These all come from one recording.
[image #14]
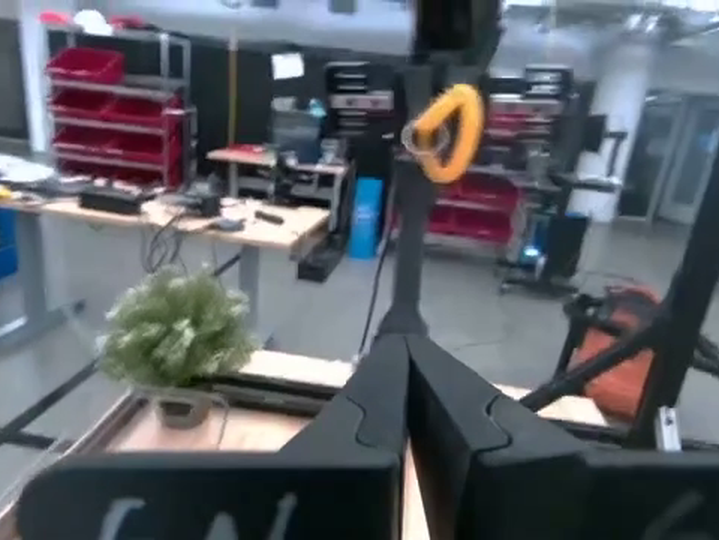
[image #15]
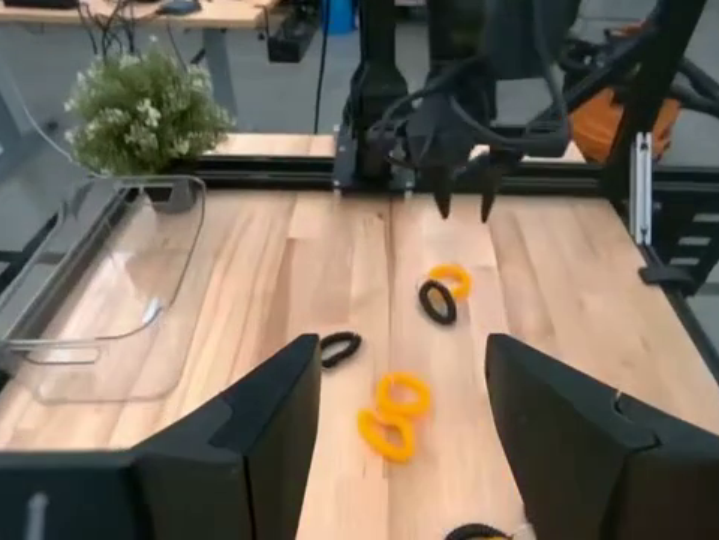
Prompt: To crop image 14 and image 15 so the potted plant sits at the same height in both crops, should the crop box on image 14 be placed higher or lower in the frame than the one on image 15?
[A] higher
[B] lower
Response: [B]

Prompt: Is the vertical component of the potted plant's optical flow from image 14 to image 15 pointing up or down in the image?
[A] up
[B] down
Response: [A]

